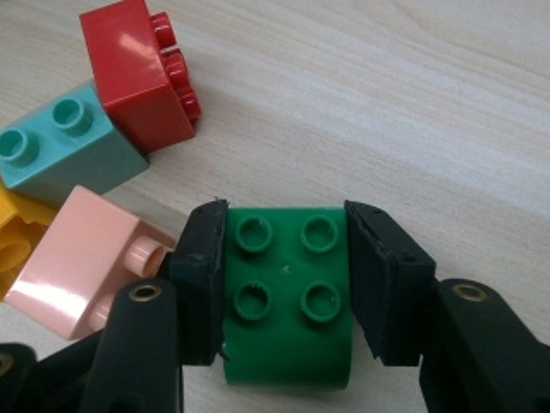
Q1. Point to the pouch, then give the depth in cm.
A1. I'd need a view that shows the pouch, and this one doesn't.

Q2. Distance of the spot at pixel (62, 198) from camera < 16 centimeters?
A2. yes

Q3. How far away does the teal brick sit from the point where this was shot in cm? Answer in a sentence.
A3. The image puts the teal brick at a depth of 9.4 centimeters.

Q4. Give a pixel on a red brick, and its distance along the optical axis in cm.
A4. (134, 73), 9.7 centimeters

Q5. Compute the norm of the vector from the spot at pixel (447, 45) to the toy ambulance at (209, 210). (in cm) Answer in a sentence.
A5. I can't tell, because I don't see any toy ambulance.

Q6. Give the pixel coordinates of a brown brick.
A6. I can't see the brown brick here.

